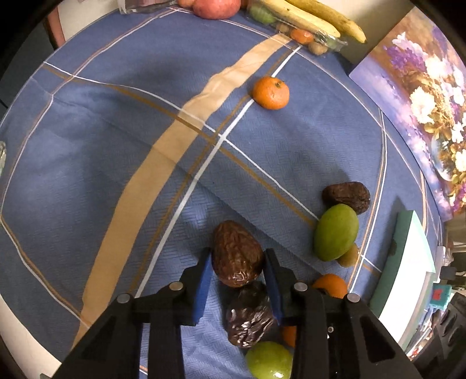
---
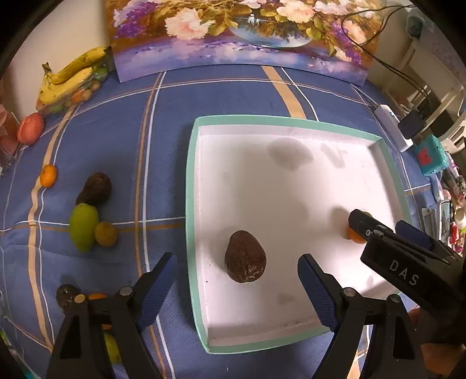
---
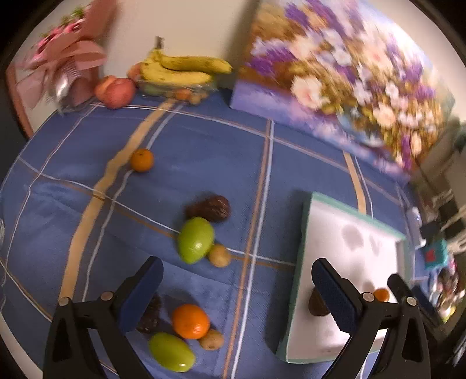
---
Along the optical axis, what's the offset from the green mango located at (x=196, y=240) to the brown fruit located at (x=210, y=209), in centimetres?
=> 2.7 centimeters
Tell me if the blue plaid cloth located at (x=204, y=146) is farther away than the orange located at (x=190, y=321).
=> yes
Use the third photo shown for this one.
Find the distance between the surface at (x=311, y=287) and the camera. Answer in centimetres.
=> 20.2 centimeters
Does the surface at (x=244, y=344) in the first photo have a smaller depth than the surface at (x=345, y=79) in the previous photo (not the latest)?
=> yes
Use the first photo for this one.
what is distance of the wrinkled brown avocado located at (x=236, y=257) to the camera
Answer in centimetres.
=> 10.2 centimeters
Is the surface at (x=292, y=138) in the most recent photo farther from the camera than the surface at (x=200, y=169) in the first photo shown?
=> yes
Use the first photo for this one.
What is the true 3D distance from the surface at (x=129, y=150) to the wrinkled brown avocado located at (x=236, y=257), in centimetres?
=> 11.3 centimeters
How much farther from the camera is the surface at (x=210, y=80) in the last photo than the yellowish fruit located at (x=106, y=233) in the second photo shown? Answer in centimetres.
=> 16.8 centimeters
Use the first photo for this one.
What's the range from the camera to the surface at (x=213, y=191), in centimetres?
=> 13.1 centimeters
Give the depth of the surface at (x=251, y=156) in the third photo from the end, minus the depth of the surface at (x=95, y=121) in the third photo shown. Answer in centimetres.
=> -12.2 centimeters
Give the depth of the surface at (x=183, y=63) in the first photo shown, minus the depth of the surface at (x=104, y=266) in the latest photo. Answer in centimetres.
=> -2.3 centimeters
